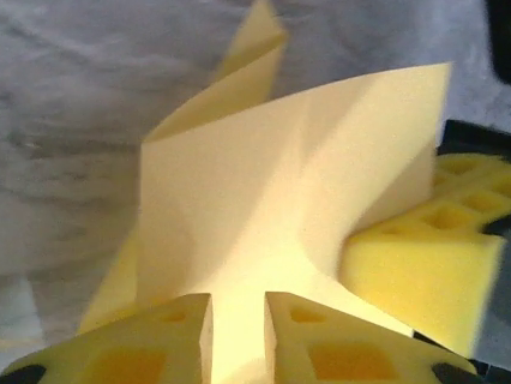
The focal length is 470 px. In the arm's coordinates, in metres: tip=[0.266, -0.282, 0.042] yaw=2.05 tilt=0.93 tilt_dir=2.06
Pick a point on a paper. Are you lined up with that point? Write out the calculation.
Paper: at (257, 186)
Spot straight below the gripper: (130, 258)
Error right in the picture ≈ 0.020 m
Error up in the picture ≈ 0.018 m
Picture right, in the arm's axes = (cos(yaw), sin(yaw)) = (cos(2.05), sin(2.05)) = (-0.461, 0.887)
Picture up, in the arm's axes = (-sin(yaw), cos(yaw)) = (-0.887, -0.461)
Move = error right · picture right + error up · picture up = 0.020 · (-0.461, 0.887) + 0.018 · (-0.887, -0.461) = (-0.025, 0.009) m
Goal = tip + move = (0.266, -0.282) + (-0.025, 0.009) = (0.241, -0.273) m
Distance to move = √((-0.025)² + 0.009²) = 0.027 m
Lined up (within 0.02 m)? 0.027 ≥ 0.02, so no
